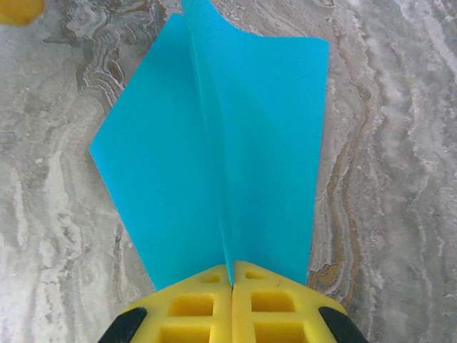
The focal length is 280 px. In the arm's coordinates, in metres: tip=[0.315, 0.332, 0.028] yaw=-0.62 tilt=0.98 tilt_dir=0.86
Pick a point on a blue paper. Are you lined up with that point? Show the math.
Blue paper: pixel (205, 149)
Spot straight below the gripper: (229, 281)
Gap right in the image ≈ -0.011 m
Gap up in the image ≈ 0.053 m
Image right, in the arm's axes = (cos(yaw), sin(yaw)) = (cos(-0.62), sin(-0.62)) = (0.814, -0.581)
Image up, in the arm's axes = (-sin(yaw), cos(yaw)) = (0.581, 0.814)
Move = gap right × image right + gap up × image up = -0.011 × (0.814, -0.581) + 0.053 × (0.581, 0.814) = (0.022, 0.050) m
Target = tip + move = (0.315, 0.332) + (0.022, 0.050) = (0.337, 0.382) m
Length of the move = √(0.022² + 0.050²) = 0.055 m
Lined up (within 0.02 m)? 0.055 ≥ 0.02, so no
